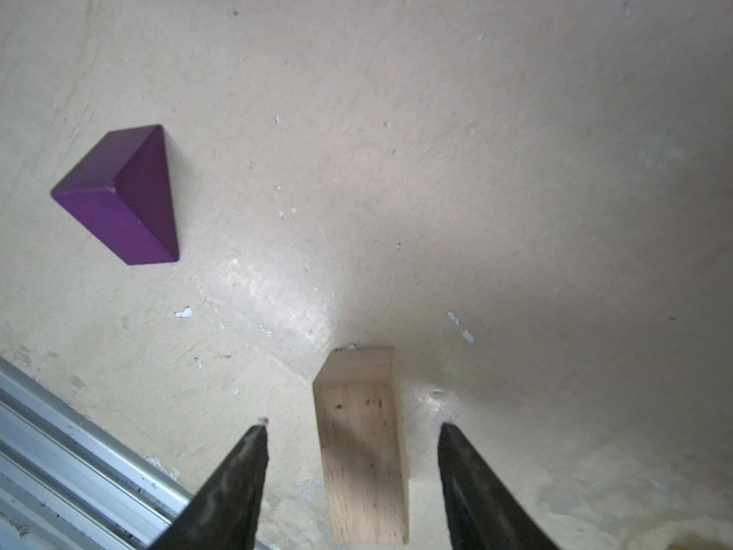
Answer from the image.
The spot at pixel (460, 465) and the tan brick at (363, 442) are 4.2 centimeters apart.
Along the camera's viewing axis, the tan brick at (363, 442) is 11.2 centimeters out.
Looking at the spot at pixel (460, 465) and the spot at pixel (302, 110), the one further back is the spot at pixel (302, 110).
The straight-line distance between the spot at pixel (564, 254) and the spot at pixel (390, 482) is 10.2 centimeters.
